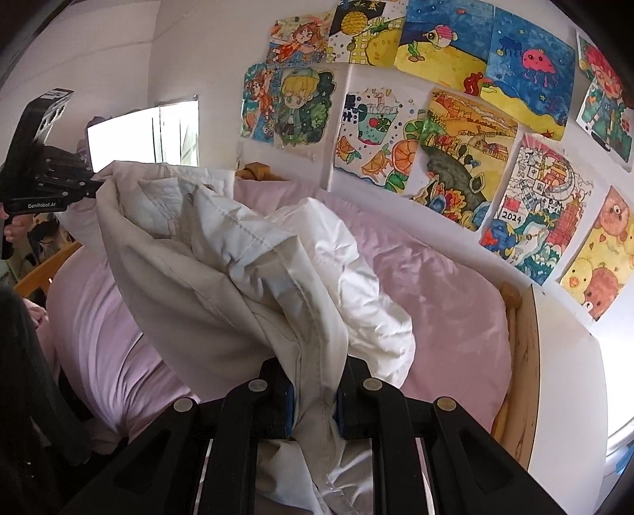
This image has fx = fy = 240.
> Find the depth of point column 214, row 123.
107.6 cm
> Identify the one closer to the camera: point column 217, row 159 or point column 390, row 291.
point column 390, row 291
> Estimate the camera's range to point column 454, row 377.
36.2 cm
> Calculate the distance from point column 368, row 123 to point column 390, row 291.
52.4 cm
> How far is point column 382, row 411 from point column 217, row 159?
144.2 cm
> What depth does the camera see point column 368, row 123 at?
64.5 cm
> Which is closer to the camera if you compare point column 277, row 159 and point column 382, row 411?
point column 382, row 411
